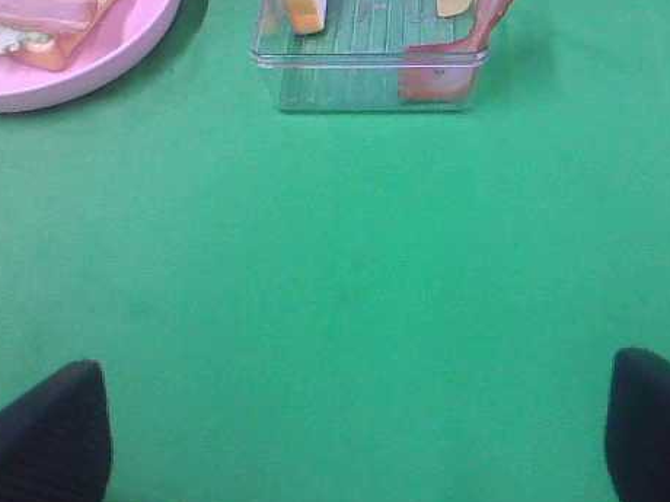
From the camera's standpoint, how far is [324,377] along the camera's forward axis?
0.346m

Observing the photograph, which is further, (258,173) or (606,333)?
(258,173)

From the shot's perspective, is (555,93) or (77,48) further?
(77,48)

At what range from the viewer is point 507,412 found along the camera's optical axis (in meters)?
0.328

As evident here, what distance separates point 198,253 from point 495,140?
177mm

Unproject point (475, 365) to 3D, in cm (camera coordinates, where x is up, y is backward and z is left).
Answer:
(-5.3, -34.1, -6.5)

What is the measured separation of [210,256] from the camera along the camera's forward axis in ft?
1.274

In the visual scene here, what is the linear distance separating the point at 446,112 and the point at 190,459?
0.235 metres

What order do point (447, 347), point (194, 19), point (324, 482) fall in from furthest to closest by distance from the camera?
point (194, 19)
point (447, 347)
point (324, 482)

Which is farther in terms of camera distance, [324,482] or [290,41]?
[290,41]

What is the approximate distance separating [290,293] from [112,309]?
91 millimetres

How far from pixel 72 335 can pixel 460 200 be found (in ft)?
0.695

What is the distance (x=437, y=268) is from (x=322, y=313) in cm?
6.3

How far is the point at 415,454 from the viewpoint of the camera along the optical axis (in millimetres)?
323

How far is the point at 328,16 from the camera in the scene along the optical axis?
0.474 metres

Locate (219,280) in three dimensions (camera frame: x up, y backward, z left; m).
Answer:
(-0.015, -0.380, 0.060)

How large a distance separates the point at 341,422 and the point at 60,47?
0.296 meters

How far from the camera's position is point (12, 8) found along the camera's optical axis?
0.465 m

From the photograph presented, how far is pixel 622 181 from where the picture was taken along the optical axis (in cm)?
38.5

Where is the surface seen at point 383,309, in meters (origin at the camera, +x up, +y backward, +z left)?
(-0.029, -0.361, -0.024)

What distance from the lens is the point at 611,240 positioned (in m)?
0.367

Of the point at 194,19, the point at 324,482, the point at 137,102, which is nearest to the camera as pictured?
the point at 324,482

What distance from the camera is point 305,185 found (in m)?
0.406
